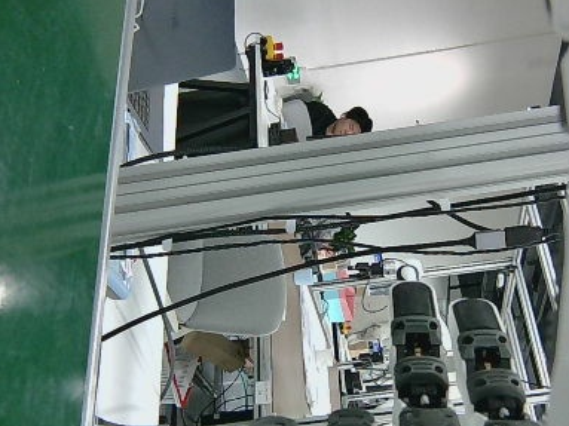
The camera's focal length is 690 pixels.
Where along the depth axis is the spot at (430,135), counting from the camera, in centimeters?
around 55.6 cm
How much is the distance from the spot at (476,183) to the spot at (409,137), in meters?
around 0.066 m
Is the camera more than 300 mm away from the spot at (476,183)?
yep
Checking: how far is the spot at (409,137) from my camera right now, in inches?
around 22.1 in
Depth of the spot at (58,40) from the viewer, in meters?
around 0.388 m
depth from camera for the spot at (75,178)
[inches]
around 15.0 in
